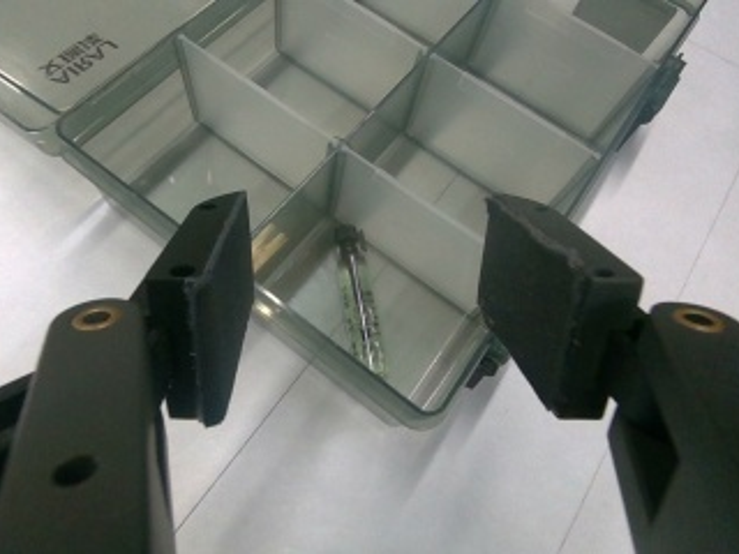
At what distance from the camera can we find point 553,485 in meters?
0.158

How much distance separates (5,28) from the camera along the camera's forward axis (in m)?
0.185

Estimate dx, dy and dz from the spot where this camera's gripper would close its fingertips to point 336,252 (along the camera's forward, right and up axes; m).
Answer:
(0.068, -0.009, 0.004)

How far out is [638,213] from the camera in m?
0.204

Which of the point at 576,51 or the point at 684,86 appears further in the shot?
the point at 684,86

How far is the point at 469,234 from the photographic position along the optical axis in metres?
0.140

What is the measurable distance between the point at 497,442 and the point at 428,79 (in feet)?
0.396

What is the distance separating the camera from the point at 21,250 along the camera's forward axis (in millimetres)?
162

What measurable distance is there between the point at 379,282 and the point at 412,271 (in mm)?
12

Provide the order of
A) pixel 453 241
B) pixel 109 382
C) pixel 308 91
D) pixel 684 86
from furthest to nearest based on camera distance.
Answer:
pixel 684 86 > pixel 308 91 > pixel 453 241 > pixel 109 382

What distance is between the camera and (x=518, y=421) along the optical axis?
6.48 inches

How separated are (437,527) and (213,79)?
15.5 centimetres

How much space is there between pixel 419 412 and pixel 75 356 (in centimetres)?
7.6

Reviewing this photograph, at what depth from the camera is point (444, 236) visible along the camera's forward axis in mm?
147

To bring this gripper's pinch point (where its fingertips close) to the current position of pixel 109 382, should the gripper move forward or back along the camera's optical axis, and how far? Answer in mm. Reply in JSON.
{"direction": "back", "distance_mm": 45}

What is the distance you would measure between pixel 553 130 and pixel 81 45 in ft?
0.550

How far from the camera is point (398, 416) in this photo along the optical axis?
0.124 m

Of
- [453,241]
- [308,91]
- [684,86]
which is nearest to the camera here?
[453,241]

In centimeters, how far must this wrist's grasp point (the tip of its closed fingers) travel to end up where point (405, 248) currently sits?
6.0

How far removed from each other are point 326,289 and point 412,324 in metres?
0.031

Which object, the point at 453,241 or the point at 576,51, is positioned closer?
the point at 453,241

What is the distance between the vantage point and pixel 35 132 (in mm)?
143

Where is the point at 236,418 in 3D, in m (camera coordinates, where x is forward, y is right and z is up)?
(0.152, -0.041, -0.044)

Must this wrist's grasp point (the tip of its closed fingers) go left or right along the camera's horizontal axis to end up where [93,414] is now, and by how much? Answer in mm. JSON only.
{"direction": "left", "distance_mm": 30}

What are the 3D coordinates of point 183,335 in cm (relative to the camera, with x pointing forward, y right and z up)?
(8.0, -3.0, -1.0)

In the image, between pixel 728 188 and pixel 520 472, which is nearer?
pixel 520 472

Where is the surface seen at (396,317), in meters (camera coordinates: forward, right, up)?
(0.171, 0.009, -0.014)
